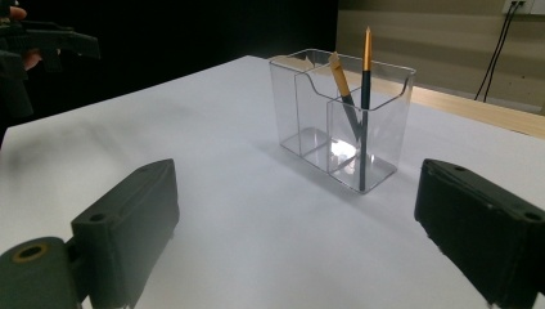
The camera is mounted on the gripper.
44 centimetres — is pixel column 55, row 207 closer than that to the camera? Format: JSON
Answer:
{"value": true}
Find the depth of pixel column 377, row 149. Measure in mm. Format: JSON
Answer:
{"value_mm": 235}
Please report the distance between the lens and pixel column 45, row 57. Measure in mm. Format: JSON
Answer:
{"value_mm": 340}
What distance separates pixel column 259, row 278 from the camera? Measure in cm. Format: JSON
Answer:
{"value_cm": 19.9}
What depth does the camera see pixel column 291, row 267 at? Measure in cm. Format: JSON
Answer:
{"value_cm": 20.4}
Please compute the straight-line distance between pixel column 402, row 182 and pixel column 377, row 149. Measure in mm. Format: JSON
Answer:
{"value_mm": 54}
